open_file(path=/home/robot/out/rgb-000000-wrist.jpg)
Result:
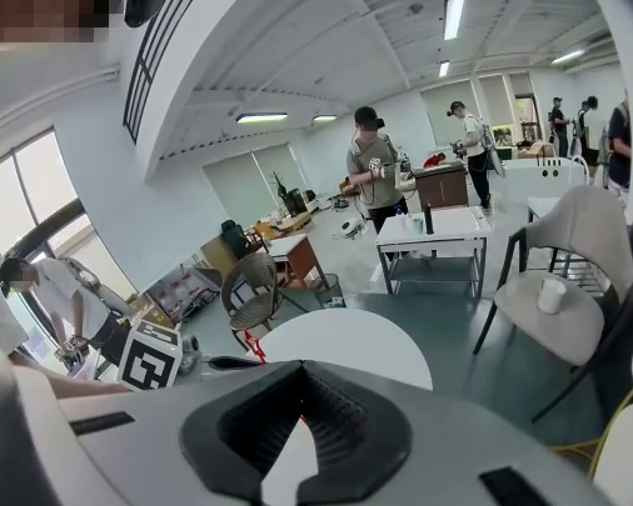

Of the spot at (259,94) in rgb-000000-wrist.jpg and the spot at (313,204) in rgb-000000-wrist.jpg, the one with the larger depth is the spot at (313,204) in rgb-000000-wrist.jpg.
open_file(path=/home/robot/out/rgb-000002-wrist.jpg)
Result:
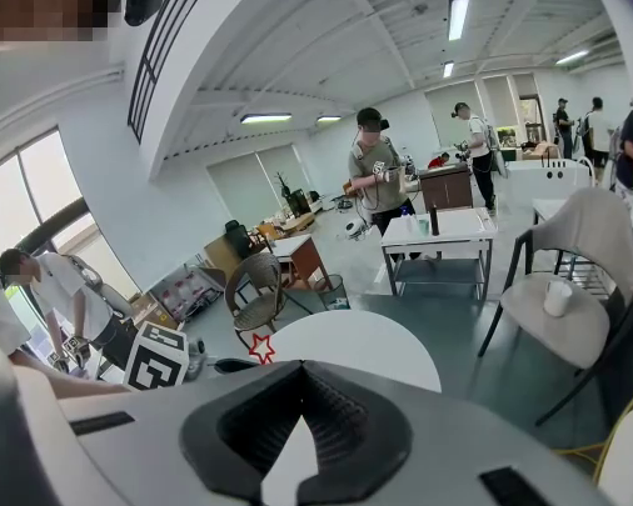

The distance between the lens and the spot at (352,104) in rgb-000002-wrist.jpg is 470 cm.
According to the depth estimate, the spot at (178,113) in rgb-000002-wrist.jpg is 160 cm from the camera.
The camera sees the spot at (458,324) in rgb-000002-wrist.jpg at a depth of 101 cm.
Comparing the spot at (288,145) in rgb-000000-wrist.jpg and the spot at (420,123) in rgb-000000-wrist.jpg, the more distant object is the spot at (288,145) in rgb-000000-wrist.jpg.
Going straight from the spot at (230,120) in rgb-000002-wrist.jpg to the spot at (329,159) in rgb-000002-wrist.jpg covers 336 cm.
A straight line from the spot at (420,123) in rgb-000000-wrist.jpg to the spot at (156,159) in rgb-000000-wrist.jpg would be 615 cm long.
